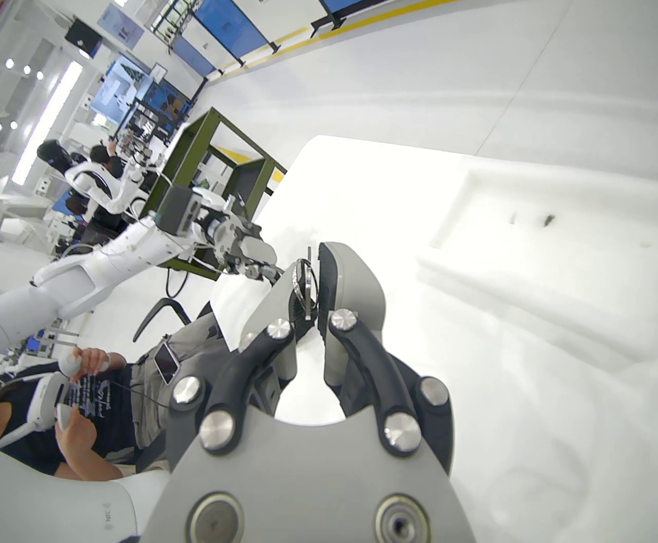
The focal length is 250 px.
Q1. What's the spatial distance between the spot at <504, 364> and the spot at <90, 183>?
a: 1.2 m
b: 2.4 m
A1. b: 2.4 m

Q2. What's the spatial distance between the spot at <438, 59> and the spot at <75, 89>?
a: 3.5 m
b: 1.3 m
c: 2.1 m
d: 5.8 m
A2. d: 5.8 m

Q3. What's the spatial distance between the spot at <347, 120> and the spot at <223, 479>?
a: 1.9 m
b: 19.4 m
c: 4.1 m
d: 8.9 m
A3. a: 1.9 m

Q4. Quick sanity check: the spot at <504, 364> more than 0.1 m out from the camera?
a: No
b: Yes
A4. b: Yes

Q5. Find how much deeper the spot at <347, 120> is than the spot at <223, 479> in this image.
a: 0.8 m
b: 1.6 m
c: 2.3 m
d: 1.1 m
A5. b: 1.6 m

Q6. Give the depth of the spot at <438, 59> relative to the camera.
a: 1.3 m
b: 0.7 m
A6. a: 1.3 m

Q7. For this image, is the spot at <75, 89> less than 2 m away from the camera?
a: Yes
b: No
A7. b: No

